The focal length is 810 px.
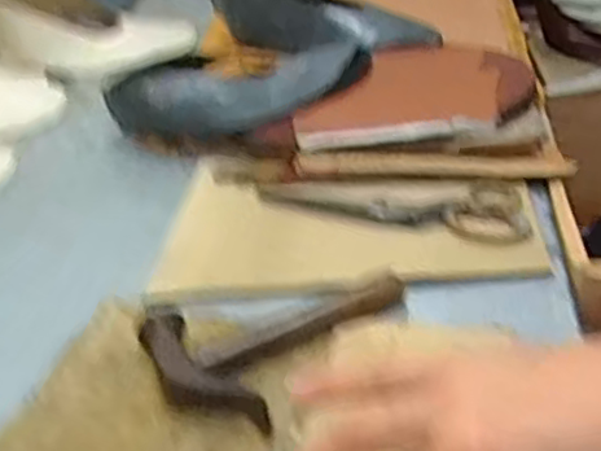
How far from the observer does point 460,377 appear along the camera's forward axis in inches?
13.42

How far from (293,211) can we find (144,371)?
19.1 centimetres

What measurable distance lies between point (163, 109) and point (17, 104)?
203 mm

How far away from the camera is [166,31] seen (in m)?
1.054

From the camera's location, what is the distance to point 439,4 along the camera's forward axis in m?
1.203

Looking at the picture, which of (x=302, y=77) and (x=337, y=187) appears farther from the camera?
(x=302, y=77)

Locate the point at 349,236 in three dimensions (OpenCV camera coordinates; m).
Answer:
(0.040, 0.009, 0.654)

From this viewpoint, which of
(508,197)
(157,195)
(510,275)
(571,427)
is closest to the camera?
(571,427)

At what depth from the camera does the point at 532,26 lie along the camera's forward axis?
1480 mm

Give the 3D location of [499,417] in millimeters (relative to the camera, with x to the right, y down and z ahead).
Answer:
(77, 74, 312)

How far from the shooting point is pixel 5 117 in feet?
2.928

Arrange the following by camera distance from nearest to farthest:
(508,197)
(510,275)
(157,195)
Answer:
(510,275) → (508,197) → (157,195)

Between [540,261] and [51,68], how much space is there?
0.643 metres

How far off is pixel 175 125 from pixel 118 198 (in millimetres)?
97

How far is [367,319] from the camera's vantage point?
558 millimetres

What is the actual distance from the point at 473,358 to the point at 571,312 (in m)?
0.239

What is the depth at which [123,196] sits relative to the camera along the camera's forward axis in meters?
0.751

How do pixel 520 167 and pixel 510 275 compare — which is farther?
pixel 520 167

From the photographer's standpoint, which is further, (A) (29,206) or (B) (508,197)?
(A) (29,206)

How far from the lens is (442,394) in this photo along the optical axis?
1.115 feet

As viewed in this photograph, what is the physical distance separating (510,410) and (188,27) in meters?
0.860

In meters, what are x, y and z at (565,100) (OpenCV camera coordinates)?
(0.286, -0.135, 0.843)

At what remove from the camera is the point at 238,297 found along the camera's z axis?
2.012ft
